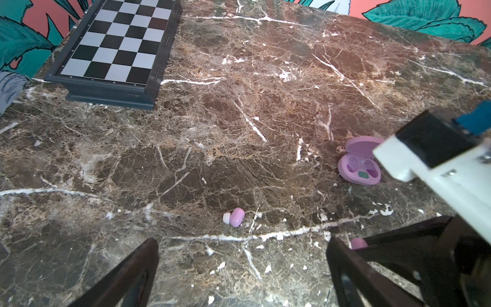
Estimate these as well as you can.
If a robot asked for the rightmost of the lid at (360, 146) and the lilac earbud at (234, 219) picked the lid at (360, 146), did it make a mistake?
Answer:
No.
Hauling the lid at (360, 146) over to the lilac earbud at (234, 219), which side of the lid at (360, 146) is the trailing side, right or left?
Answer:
Right.
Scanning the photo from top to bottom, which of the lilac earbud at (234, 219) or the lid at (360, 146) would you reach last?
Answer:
The lilac earbud.
